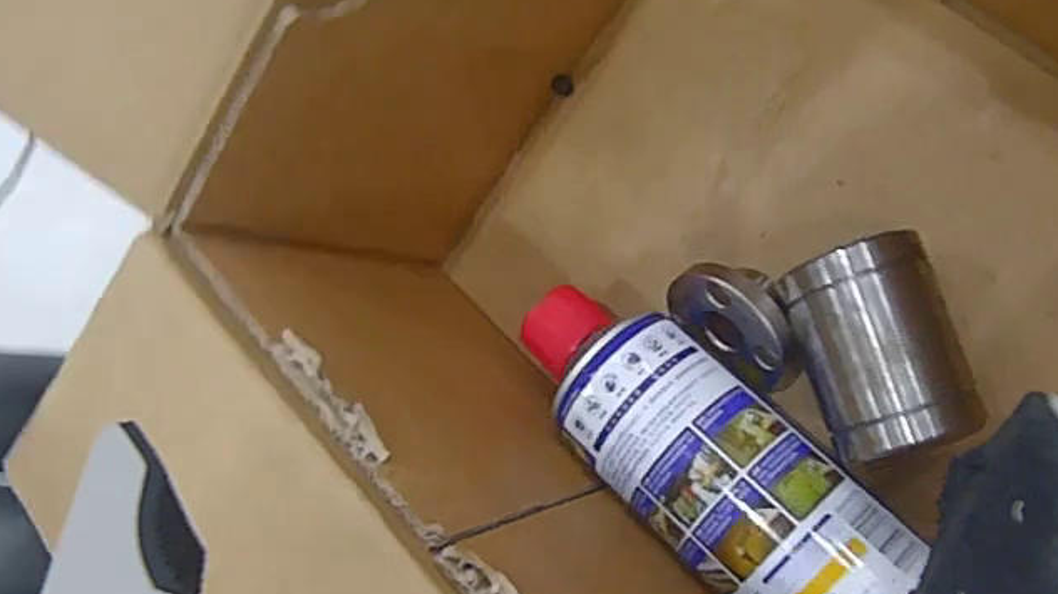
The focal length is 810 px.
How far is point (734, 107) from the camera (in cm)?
33.0
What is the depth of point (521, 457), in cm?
29.3
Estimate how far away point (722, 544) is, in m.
0.274
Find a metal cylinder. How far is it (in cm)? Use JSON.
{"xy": [891, 378], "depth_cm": 26.3}
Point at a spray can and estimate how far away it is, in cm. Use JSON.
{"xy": [757, 512], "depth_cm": 26.8}
